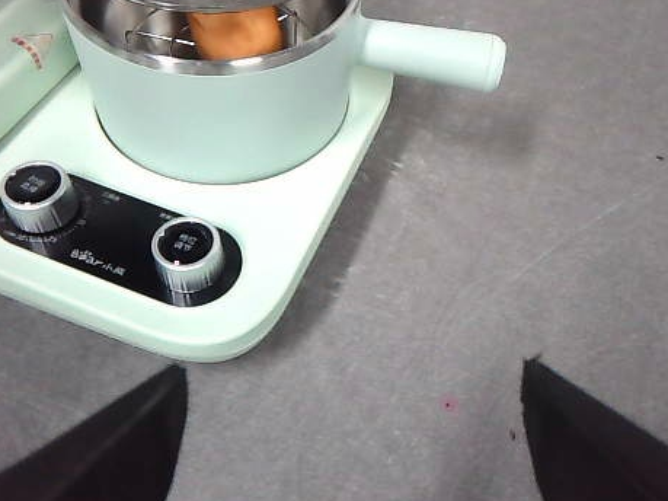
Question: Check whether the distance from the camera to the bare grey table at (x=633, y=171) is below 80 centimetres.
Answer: Yep

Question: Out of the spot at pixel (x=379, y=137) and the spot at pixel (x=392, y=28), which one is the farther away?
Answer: The spot at pixel (x=379, y=137)

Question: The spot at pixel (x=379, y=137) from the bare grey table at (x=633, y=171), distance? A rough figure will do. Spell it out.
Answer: Eighteen centimetres

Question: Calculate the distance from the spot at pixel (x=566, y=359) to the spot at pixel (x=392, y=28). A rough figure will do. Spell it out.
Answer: Twenty-one centimetres

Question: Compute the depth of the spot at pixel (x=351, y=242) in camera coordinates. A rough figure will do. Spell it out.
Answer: Forty-two centimetres

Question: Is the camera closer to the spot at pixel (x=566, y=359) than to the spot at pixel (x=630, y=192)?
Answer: Yep

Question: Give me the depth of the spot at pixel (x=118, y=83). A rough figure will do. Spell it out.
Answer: Thirty-two centimetres

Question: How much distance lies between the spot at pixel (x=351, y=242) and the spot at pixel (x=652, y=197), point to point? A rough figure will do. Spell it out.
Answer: Twenty-one centimetres

